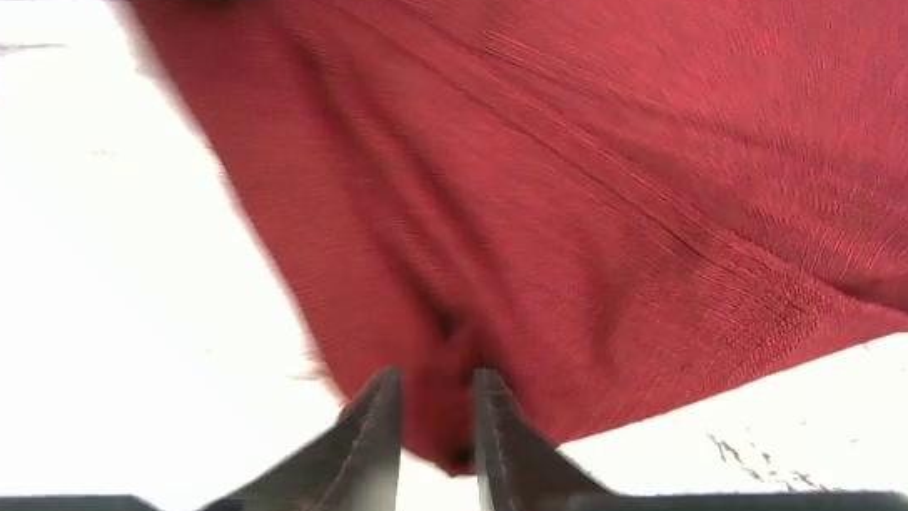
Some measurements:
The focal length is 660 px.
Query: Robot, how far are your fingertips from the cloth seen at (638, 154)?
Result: 8.1 centimeters.
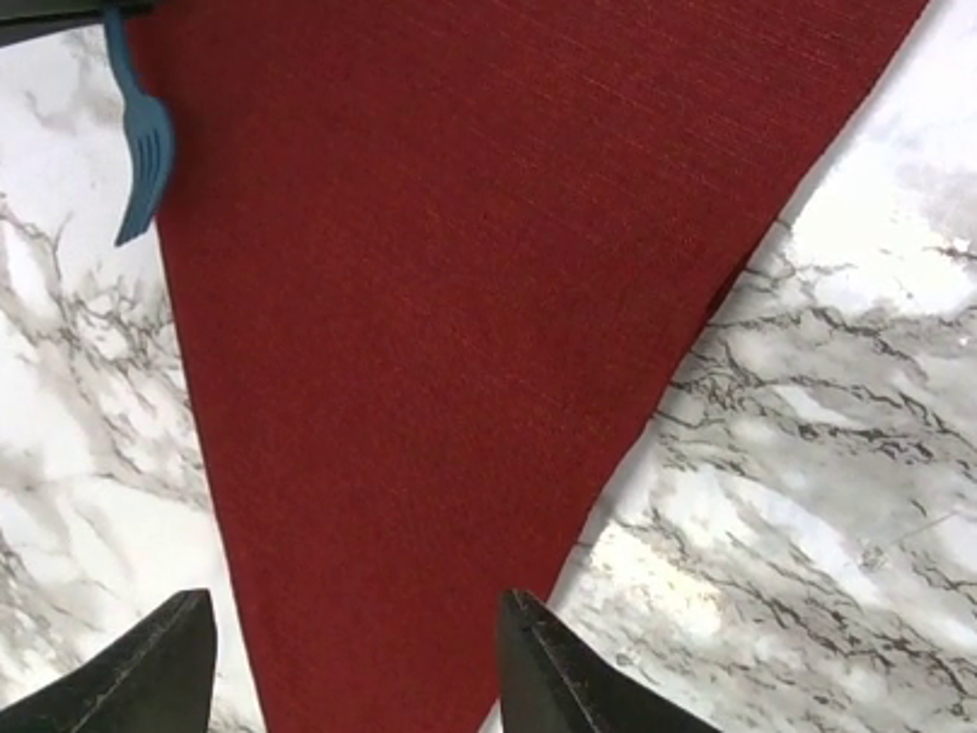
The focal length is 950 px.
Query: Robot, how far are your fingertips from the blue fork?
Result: 23.4 centimeters.
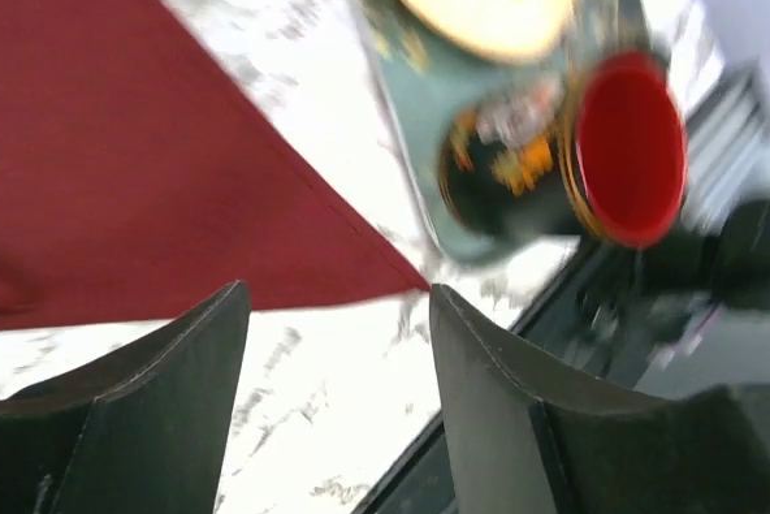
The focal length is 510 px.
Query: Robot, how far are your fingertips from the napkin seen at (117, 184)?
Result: 16.0 centimeters.
